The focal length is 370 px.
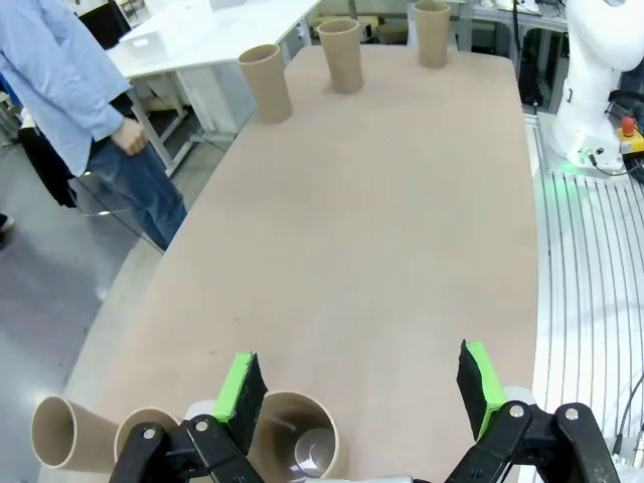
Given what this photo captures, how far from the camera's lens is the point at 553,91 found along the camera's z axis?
5.614 ft

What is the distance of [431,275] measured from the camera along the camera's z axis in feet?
1.62

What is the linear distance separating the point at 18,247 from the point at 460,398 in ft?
10.19

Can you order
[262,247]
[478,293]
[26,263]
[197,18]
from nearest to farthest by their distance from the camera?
[478,293], [262,247], [197,18], [26,263]

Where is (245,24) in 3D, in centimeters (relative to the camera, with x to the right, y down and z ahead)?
(-31.7, -90.0, 125.7)

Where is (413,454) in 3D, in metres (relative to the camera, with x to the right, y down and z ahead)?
(0.102, 0.235, 0.364)

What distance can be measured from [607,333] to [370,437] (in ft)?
1.56

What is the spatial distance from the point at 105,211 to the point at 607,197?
2550 millimetres

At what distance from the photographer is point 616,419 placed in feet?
1.37

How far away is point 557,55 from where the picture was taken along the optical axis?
1538mm

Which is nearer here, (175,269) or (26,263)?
(175,269)

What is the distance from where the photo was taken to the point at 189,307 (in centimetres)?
52.8

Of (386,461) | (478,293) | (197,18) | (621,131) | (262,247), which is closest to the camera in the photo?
(386,461)

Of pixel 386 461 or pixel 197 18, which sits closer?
pixel 386 461

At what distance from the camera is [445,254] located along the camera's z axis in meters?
0.51

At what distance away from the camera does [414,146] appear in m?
0.65

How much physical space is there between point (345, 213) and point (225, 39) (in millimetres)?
1031

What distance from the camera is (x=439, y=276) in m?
0.49

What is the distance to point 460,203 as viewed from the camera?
555 mm

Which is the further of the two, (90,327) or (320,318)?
(90,327)

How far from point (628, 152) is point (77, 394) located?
2301 millimetres

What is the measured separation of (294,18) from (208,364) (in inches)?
49.91

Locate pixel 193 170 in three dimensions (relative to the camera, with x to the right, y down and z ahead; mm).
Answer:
(-819, -490, 2170)
